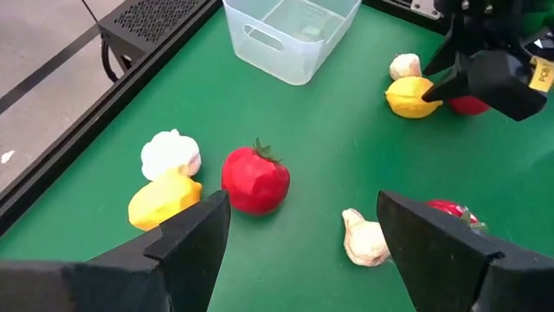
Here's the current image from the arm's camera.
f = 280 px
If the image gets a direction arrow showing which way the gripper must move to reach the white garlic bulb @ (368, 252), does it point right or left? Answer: right
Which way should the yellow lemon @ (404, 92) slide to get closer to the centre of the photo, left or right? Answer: left
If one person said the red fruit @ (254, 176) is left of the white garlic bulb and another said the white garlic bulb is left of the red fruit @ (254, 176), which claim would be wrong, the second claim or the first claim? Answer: the second claim
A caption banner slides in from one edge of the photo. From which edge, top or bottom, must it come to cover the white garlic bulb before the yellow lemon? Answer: bottom
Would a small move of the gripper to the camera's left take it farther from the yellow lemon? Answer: yes
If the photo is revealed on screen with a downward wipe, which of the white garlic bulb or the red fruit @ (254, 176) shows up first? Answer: the red fruit
